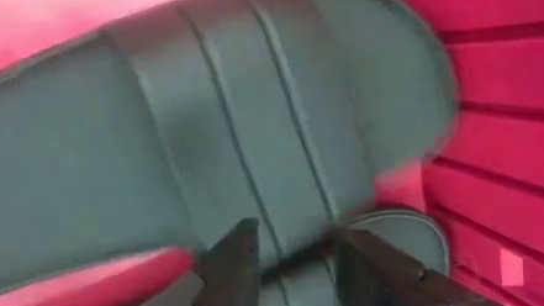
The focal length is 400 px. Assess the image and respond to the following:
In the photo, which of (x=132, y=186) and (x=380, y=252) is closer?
(x=380, y=252)

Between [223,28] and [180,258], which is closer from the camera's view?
[223,28]

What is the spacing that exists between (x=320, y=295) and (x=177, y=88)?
104 millimetres

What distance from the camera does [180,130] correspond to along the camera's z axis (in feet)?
0.450

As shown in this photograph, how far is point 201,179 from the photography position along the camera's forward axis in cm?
14.3

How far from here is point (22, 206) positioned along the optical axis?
0.157 metres

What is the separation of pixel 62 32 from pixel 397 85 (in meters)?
0.152

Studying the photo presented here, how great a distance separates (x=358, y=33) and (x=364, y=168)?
5.8 centimetres

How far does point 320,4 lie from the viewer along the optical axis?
16.6cm

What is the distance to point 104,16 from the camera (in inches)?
6.98

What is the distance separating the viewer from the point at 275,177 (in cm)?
15.2

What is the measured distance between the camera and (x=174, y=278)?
8.02 inches

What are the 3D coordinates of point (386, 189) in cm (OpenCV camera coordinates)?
(6.4, 2.1, 22.7)

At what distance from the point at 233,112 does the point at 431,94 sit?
105mm

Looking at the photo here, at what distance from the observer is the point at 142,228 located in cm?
17.3

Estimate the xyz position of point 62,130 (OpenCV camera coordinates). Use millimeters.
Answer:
(-85, -9, 159)

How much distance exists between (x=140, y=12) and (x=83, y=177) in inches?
3.09

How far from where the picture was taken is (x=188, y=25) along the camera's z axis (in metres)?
0.139

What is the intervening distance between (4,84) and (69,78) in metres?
0.024

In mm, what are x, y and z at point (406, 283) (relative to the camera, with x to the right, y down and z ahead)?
(23, 22, 69)

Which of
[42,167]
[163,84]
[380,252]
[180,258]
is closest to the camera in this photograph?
[380,252]

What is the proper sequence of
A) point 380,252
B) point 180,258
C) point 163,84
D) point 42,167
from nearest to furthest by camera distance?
1. point 380,252
2. point 163,84
3. point 42,167
4. point 180,258

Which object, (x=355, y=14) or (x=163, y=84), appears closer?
(x=163, y=84)
